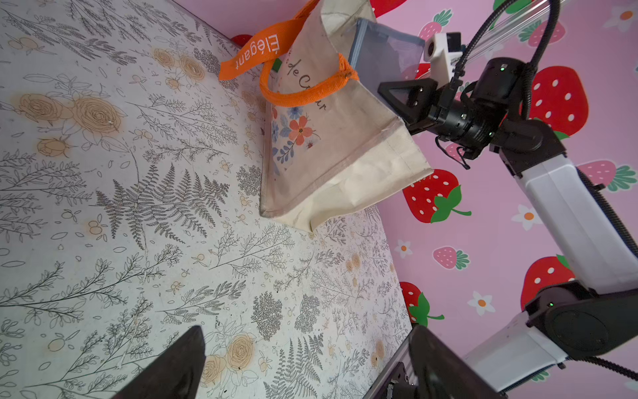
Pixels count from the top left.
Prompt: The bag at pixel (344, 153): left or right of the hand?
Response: Right

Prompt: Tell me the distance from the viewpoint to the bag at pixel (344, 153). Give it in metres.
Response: 0.303 m

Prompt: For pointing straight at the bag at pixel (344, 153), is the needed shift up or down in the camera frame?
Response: Up

